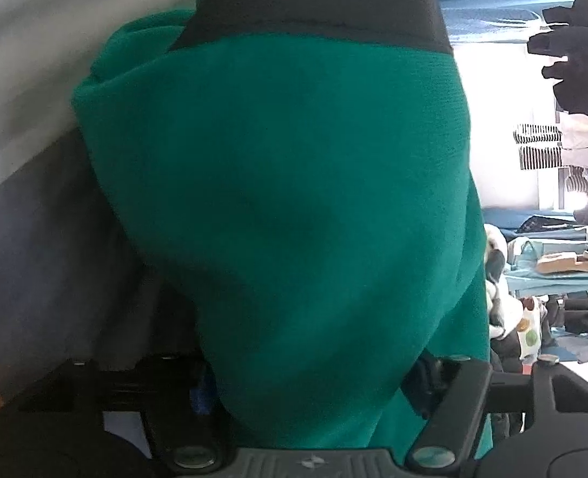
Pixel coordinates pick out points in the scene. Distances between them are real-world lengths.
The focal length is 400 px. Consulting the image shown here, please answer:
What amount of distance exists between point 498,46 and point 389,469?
235.7cm

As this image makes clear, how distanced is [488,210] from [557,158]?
84.8 cm

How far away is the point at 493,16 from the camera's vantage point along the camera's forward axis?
1198 millimetres

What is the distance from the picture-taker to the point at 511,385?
83mm

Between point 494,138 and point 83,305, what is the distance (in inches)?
97.02

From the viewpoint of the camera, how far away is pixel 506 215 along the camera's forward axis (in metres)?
2.30

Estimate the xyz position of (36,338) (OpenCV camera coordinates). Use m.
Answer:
(-0.073, 0.027, 0.096)

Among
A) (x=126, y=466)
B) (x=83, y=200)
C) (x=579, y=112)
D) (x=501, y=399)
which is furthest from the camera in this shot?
(x=579, y=112)

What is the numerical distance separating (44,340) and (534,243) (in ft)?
6.39

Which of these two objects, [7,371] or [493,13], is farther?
[493,13]

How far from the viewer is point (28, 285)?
0.10 metres

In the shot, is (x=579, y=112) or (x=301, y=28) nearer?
(x=301, y=28)

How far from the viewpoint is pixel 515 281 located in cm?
157.2

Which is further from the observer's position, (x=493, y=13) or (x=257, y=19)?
(x=493, y=13)

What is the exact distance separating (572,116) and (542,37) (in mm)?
505

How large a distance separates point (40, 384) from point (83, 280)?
39 mm

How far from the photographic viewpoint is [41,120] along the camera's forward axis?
0.323ft

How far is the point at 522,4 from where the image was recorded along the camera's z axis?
61.17 inches

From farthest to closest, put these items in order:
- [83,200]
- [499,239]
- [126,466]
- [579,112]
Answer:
[579,112], [499,239], [83,200], [126,466]

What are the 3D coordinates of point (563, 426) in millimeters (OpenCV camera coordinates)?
(50, 35, 58)

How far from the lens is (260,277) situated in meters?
0.09

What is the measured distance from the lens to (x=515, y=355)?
94.9cm

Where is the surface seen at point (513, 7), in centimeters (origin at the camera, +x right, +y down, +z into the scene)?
(107.7, -116.9, 158.2)
